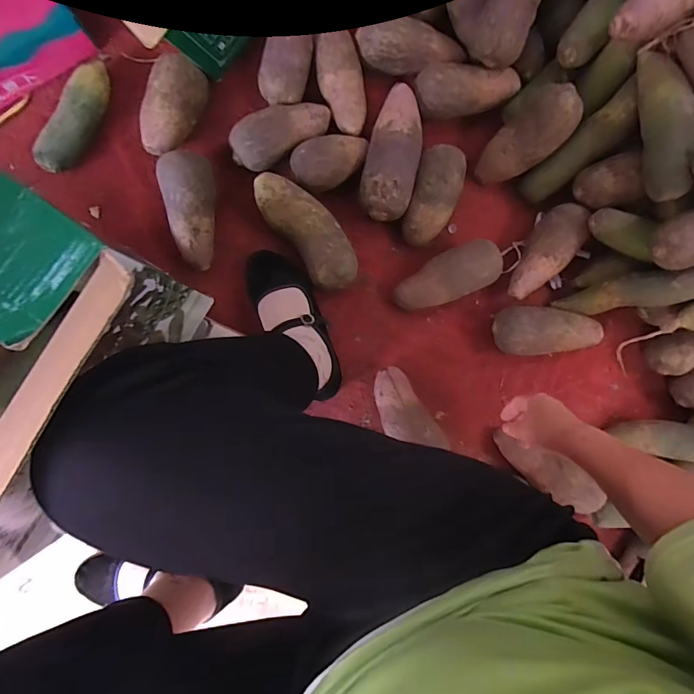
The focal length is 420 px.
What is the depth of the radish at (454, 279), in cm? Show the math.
Edges: (394, 300), (501, 253)
Real size: about 17.8 cm
Size in pixels = sqrt((501 - 394)^2 + (300 - 253)^2) = 117 px
Depth = focal length * real size / size in pixels = 420 * 17.8 / 117 = 63.9 cm
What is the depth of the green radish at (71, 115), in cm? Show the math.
Edges: (104, 62), (46, 171)
Real size: about 17.9 cm
Size in pixels = sqrt((104 - 46)^2 + (171 - 62)^2) = 123 px
Depth = focal length * real size / size in pixels = 420 * 17.9 / 123 = 61.1 cm
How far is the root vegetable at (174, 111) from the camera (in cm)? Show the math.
Edges: (185, 55), (157, 156)
Real size: about 15.2 cm
Size in pixels = sqrt((185 - 157)^2 + (156 - 55)^2) = 105 px
Depth = focal length * real size / size in pixels = 420 * 15.2 / 105 = 60.8 cm
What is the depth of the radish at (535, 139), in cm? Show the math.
Edges: (480, 182), (575, 87)
Real size: about 19.5 cm
Size in pixels = sqrt((575 - 480)^2 + (182 - 87)^2) = 134 px
Depth = focal length * real size / size in pixels = 420 * 19.5 / 134 = 61.1 cm
